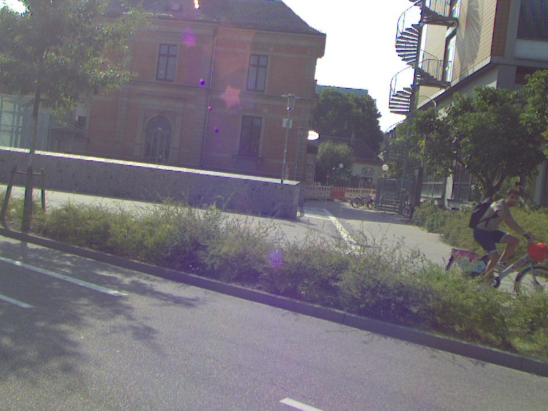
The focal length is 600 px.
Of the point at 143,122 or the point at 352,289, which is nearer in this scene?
the point at 352,289

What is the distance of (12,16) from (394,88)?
91.0 ft

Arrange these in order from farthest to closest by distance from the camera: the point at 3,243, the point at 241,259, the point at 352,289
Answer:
the point at 3,243 → the point at 241,259 → the point at 352,289

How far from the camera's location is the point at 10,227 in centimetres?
1188

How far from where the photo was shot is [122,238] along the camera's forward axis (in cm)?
1004

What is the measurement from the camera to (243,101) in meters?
40.7

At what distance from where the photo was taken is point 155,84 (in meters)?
40.1

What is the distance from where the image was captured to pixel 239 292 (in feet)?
27.4

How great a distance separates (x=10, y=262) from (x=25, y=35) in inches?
203

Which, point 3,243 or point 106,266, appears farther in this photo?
point 3,243

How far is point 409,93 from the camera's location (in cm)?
3659

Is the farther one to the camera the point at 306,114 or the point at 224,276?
the point at 306,114

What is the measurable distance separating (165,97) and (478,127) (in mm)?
22309

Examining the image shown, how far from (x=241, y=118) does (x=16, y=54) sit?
2925 centimetres

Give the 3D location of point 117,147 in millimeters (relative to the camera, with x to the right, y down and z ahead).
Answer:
(-10758, -3829, 40522)

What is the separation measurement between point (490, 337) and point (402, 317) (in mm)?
1052

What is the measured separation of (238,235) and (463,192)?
2611 cm

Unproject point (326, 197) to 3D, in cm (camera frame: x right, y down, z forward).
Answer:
(412, -60, 4885)

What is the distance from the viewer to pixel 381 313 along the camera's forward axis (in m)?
7.70

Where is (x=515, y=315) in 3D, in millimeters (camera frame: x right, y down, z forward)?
(2640, 1161, 6907)

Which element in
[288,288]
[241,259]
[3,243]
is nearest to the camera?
[288,288]

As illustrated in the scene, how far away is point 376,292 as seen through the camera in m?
7.66

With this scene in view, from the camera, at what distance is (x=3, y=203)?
45.6 ft
